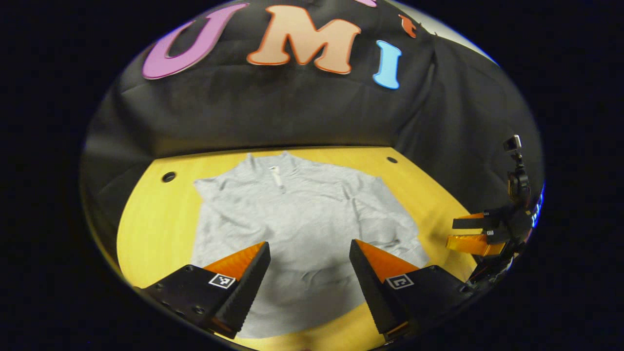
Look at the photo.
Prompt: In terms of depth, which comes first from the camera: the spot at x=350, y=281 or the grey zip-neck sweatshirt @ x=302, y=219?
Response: spot at x=350, y=281

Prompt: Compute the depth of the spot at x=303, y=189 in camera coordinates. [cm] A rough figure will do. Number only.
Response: 37

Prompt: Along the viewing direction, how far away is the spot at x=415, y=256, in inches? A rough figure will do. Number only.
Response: 9

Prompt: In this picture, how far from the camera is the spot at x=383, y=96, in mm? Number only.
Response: 496

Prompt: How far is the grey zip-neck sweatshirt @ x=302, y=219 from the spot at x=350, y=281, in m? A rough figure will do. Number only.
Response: 0.16

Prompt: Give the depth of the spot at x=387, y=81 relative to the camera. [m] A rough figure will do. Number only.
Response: 0.46

